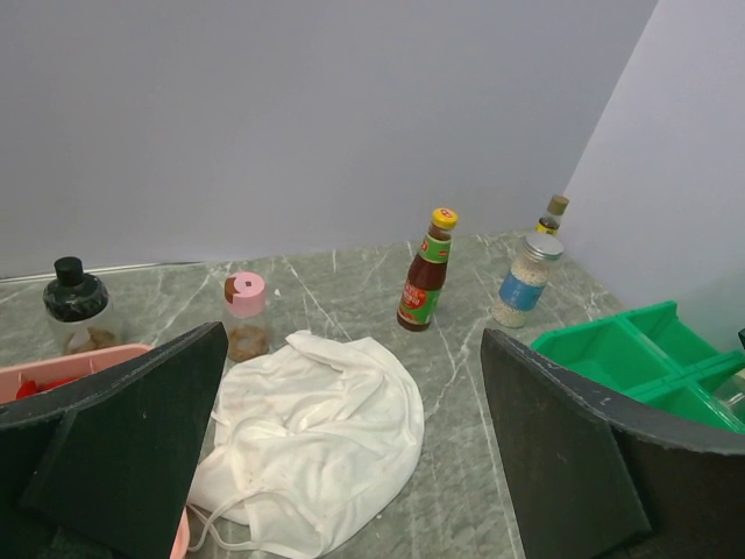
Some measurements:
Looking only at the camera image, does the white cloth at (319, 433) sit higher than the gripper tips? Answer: No.
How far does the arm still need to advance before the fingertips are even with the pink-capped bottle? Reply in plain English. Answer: 9.1 inches ahead.
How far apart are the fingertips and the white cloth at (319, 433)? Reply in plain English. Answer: approx 14.8 inches
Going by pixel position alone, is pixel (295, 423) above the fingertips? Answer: No.
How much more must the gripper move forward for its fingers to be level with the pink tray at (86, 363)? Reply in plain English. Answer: About 5.6 inches, forward only.
